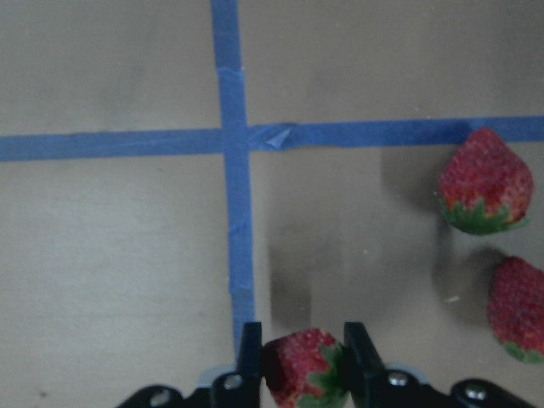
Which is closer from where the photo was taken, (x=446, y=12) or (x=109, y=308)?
(x=446, y=12)

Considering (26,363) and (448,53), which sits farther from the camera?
(26,363)

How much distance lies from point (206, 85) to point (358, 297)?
0.106m

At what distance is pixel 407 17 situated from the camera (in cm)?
14.7

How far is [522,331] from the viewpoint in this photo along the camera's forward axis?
0.144 metres

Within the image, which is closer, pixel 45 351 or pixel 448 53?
pixel 448 53

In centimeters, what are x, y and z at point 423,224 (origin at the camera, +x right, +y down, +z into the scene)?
(6.2, 0.8, 16.2)

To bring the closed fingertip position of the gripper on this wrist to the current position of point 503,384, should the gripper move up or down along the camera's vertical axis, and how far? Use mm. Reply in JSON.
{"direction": "down", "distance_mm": 23}

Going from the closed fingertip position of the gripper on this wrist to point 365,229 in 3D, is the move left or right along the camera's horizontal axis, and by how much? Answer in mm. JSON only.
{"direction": "right", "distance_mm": 25}

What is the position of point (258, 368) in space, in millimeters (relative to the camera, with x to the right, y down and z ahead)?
(-5, 51, 124)

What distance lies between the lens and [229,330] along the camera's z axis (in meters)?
0.170

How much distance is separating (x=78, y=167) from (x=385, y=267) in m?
0.131

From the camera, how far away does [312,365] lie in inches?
5.22

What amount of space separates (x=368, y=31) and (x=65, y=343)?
0.180 metres

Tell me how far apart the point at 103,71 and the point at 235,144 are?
0.188 feet

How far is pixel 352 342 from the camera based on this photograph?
0.462ft

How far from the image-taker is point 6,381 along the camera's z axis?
17.5cm

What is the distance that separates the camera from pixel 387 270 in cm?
16.5

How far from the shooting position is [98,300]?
16.8 centimetres

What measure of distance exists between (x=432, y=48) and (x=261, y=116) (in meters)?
0.070

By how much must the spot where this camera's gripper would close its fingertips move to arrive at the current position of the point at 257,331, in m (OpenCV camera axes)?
(-0.018, -0.010, -0.011)

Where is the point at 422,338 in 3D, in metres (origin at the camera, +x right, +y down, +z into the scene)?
(0.064, 0.058, 0.171)

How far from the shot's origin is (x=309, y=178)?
158 millimetres

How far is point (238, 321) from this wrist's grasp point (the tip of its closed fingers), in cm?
3.0

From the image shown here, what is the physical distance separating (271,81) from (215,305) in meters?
0.095
